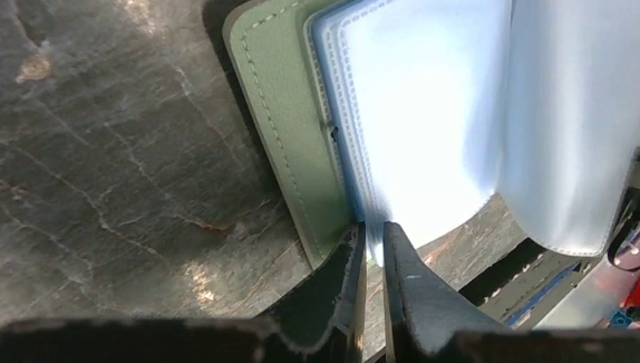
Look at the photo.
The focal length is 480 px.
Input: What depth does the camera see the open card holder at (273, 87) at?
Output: approximately 10.1 centimetres
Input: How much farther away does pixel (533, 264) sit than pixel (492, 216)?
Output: approximately 8.7 centimetres
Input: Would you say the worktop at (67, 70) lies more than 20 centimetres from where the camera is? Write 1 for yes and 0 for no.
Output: 0
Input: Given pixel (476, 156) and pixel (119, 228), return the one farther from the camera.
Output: pixel (476, 156)
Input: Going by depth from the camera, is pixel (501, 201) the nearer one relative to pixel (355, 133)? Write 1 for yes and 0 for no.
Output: 0
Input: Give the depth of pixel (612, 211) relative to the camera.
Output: approximately 14.3 centimetres
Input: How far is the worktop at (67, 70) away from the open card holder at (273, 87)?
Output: approximately 3.6 centimetres
